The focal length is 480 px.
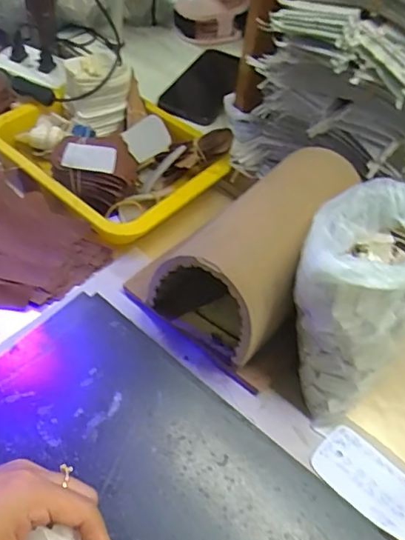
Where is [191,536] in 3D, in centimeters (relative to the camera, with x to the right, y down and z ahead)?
(-0.8, 17.7, 31.7)

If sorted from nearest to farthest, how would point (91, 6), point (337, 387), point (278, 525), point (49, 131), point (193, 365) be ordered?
point (278, 525) → point (337, 387) → point (193, 365) → point (49, 131) → point (91, 6)

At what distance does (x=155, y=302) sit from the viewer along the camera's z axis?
0.460 m

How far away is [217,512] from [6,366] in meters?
0.193

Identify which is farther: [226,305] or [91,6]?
[91,6]

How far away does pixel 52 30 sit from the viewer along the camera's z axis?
2.210 feet

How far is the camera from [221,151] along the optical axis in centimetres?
55.8

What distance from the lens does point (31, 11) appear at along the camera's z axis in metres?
0.661

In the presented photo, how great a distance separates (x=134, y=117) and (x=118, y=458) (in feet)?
1.356

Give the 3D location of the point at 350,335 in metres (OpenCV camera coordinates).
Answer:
(0.107, 0.048, 0.364)

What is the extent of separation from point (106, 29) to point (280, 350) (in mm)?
582

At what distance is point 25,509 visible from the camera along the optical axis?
25.1 cm

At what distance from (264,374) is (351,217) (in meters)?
0.157

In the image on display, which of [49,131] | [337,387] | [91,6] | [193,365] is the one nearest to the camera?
[337,387]

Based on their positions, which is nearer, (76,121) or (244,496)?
(244,496)

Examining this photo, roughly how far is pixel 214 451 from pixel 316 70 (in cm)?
35.7

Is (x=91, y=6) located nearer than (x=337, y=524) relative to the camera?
No

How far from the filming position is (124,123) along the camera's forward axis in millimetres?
609

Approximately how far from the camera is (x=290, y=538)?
1.068 ft

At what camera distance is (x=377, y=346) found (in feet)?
1.205

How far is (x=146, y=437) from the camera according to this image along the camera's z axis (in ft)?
1.161

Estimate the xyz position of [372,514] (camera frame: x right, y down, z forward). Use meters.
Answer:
(0.129, 0.188, 0.383)

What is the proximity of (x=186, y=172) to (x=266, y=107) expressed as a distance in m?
0.113
